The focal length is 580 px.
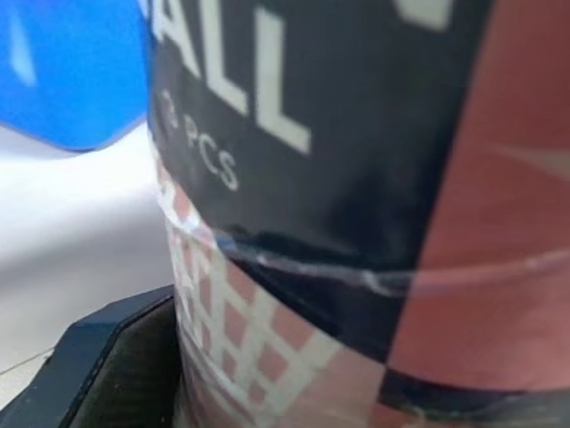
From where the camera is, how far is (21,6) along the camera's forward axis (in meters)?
0.123

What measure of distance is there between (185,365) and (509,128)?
0.053 m

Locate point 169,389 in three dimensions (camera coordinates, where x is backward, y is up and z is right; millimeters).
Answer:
(-85, -25, -17)

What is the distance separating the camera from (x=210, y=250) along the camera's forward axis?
56 mm

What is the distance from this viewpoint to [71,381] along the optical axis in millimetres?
66

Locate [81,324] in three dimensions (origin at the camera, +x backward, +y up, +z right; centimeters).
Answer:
(-7.7, -1.4, -2.6)

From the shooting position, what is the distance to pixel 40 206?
0.129 metres

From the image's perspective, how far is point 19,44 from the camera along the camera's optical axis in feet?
0.424

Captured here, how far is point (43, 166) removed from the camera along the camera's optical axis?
0.140 m

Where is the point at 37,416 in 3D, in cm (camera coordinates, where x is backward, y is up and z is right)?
(-6.3, -2.1, -2.6)

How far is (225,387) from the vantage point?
0.202 feet

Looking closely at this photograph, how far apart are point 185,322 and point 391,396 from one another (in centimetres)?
2.6

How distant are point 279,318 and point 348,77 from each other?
2.4cm

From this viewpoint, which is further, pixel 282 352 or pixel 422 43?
pixel 282 352

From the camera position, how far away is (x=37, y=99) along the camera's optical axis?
0.137 metres

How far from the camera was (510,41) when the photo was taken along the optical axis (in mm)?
32

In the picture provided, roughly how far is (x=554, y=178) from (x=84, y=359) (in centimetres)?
5.6
